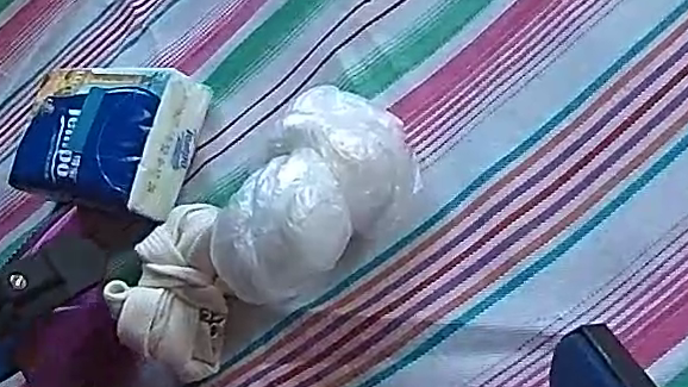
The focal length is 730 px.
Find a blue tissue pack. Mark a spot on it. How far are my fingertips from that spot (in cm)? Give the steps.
Where the fingertips would meet: at (251, 312), depth ≈ 12.9 cm
Blue tissue pack: at (108, 135), depth ≈ 26.1 cm
Ahead = object depth - fingertip depth = 26.1 - 12.9 = 13.2 cm
Right of the fingertips ≈ -5.0 cm
Down from the fingertips ≈ -2.8 cm
Total distance = √(ahead² + right² + down²) = √(13.2² + (-5.0)² + (-2.8)²) = 14.4 cm
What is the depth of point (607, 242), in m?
0.171
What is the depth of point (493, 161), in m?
0.201
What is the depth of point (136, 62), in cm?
31.1
